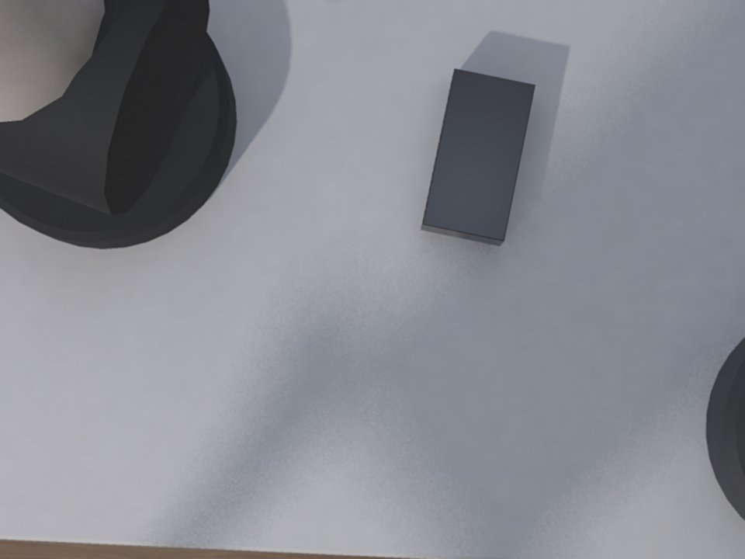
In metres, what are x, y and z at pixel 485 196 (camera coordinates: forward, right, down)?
(0.520, 0.049, -0.036)

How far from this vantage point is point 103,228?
50.4cm

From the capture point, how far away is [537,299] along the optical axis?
53.6 cm

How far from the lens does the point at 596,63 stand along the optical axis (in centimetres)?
54.5

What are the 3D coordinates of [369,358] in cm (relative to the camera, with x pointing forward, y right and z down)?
(53.4, -0.1, 3.5)

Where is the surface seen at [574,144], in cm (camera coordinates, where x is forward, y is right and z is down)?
(54.2, 9.2, -6.2)

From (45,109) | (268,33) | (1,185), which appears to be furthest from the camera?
(268,33)

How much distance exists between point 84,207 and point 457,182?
16.0 cm

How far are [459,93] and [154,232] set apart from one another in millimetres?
147

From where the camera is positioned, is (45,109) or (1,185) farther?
(1,185)

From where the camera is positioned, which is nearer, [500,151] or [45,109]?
[45,109]

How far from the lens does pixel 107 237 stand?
1.661 ft

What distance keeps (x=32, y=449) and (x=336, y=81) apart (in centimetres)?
21.5

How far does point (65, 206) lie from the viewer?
50.5 cm

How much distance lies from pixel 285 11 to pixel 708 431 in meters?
0.27

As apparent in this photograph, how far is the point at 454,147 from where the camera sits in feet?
1.71

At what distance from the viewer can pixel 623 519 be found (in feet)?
1.73

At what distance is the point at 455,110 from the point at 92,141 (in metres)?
0.19

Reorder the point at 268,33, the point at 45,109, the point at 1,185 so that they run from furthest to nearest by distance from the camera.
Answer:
the point at 268,33 → the point at 1,185 → the point at 45,109

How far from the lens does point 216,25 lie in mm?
547

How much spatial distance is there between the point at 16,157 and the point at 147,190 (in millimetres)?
110

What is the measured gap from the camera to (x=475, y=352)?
53.4 centimetres
